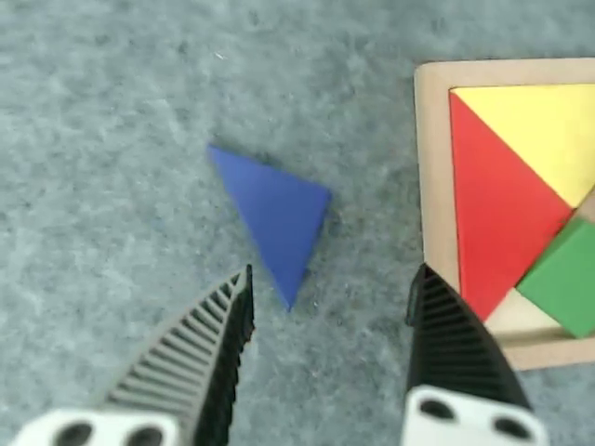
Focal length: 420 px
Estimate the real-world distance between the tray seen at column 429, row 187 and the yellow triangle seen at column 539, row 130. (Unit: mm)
50
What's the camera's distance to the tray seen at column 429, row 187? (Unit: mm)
161
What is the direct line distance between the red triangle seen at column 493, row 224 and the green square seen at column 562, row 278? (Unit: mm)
35
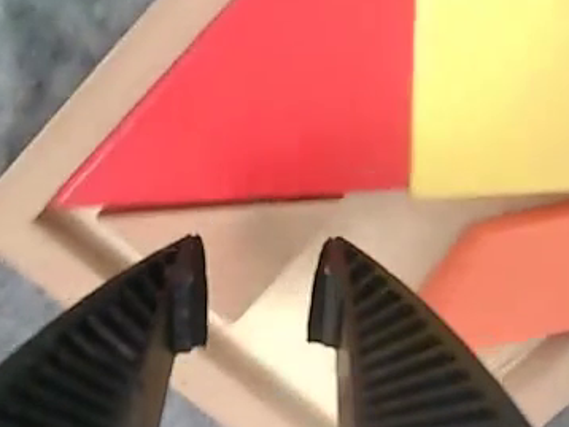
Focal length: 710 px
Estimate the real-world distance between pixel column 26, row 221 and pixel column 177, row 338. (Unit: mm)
46
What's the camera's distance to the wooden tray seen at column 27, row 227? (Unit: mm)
137
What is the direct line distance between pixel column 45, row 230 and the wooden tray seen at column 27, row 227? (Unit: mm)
3
